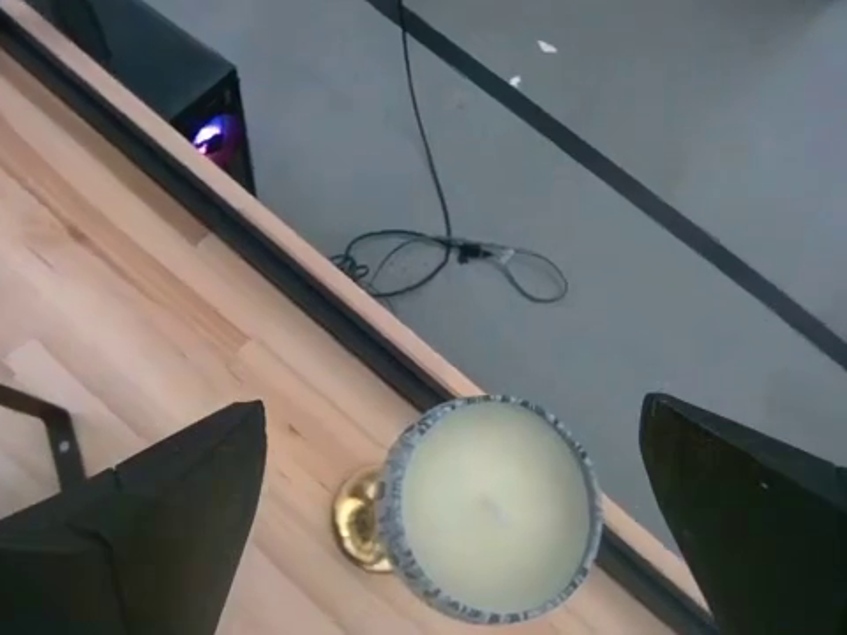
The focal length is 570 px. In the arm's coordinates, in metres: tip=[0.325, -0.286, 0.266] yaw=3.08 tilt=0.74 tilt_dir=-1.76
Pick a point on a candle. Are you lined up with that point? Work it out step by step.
Candle: pixel (489, 517)
Spot straight below the gripper: (421, 457)
Offset right in the image ≈ 0.019 m
Offset up in the image ≈ -0.016 m
Image right, in the arm's axes = (cos(yaw), sin(yaw)) = (cos(3.08), sin(3.08)) = (-0.998, 0.062)
Image up, in the arm's axes = (-sin(yaw), cos(yaw)) = (-0.062, -0.998)
Move = offset right * image right + offset up * image up = 0.019 * (-0.998, 0.062) + (-0.016) * (-0.062, -0.998) = (-0.018, 0.017) m
Target = tip + move = (0.325, -0.286) + (-0.018, 0.017) = (0.307, -0.269) m
Distance to move = sqrt((-0.018)^2 + 0.017^2) = 0.025 m
Lined up (within 0.02 m)? 0.025 >= 0.02, so no
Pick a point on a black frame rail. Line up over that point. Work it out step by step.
Black frame rail: pixel (630, 570)
Spot straight below the gripper: (421, 457)
Offset right in the image ≈ 0.166 m
Offset up in the image ≈ -0.037 m
Image right, in the arm's axes = (cos(yaw), sin(yaw)) = (cos(3.08), sin(3.08)) = (-0.998, 0.062)
Image up, in the arm's axes = (-sin(yaw), cos(yaw)) = (-0.062, -0.998)
Move = offset right * image right + offset up * image up = 0.166 * (-0.998, 0.062) + (-0.037) * (-0.062, -0.998) = (-0.163, 0.047) m
Target = tip + move = (0.325, -0.286) + (-0.163, 0.047) = (0.162, -0.239) m
Distance to move = sqrt((-0.163)^2 + 0.047^2) = 0.170 m
Lined up already (within 0.02 m)? 0.170 >= 0.02, so no
